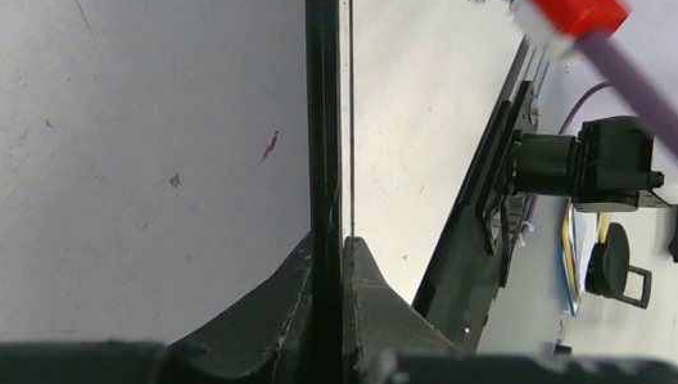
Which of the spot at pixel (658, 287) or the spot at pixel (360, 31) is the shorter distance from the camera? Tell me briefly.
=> The spot at pixel (360, 31) is nearer.
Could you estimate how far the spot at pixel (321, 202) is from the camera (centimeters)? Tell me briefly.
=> It's about 9.9 cm away.
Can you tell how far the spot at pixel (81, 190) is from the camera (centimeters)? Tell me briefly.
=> The camera is 17.8 cm from the spot at pixel (81, 190).
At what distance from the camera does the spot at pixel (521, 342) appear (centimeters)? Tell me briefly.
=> Depth: 70.2 cm.
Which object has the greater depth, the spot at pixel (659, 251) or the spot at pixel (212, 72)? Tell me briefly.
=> I think the spot at pixel (659, 251).
